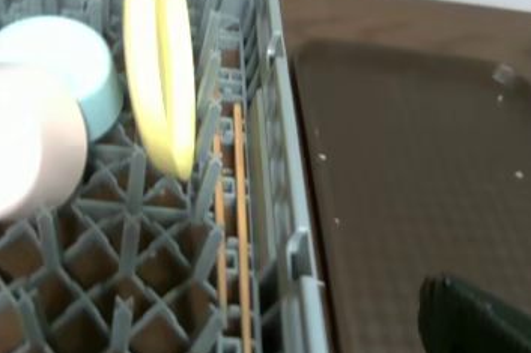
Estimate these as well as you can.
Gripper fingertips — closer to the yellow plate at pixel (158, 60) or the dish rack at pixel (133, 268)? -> the yellow plate
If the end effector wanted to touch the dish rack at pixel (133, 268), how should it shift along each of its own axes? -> 0.045 m to the left / 0.181 m down / 0.210 m forward
